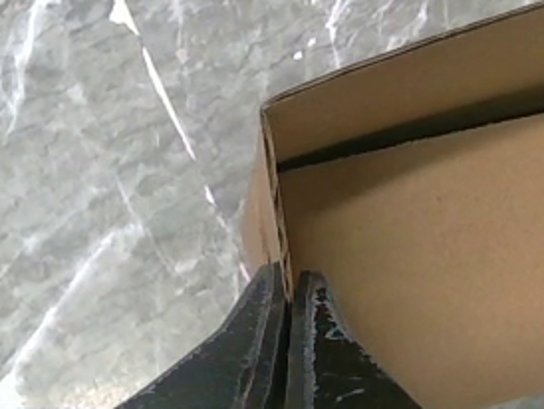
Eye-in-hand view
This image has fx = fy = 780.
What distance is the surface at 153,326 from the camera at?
roughly 347 millimeters
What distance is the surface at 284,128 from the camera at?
roughly 156 millimeters
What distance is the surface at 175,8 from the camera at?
roughly 395 millimeters
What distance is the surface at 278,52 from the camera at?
roughly 390 millimeters
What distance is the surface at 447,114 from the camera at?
roughly 175 millimeters
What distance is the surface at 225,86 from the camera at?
roughly 383 millimeters
